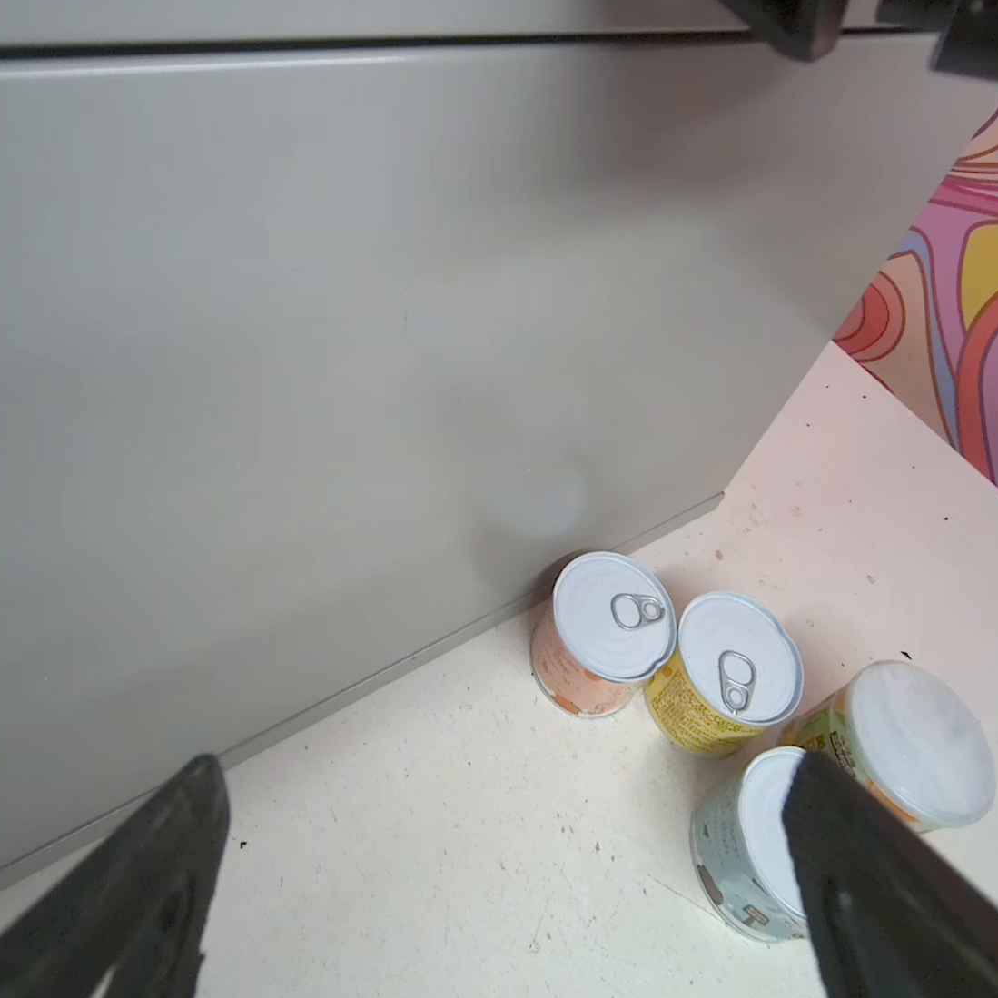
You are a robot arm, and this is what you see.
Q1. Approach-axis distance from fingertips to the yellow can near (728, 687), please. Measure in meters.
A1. Along the tool axis, the yellow can near (728, 687) sits beyond the tool tip by 0.186 m.

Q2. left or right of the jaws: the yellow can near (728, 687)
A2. Relative to the end effector, the yellow can near (728, 687) falls on the right.

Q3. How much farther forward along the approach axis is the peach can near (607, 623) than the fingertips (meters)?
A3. The approach depth from the fingertips to the peach can near (607, 623) is about 0.210 m.

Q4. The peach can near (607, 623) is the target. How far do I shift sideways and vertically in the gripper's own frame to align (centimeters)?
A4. The alignment correction needed for the peach can near (607, 623) in the tool frame is 6.1 cm right and 15.7 cm down.

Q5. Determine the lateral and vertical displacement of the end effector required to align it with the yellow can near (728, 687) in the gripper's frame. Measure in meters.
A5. To center the yellow can near (728, 687) on the tool axis, the gripper moves 0.127 m right and 0.180 m down.

